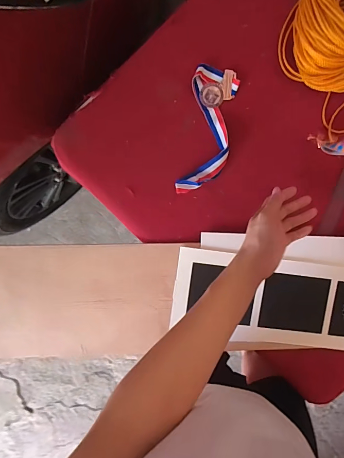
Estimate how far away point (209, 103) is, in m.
0.518
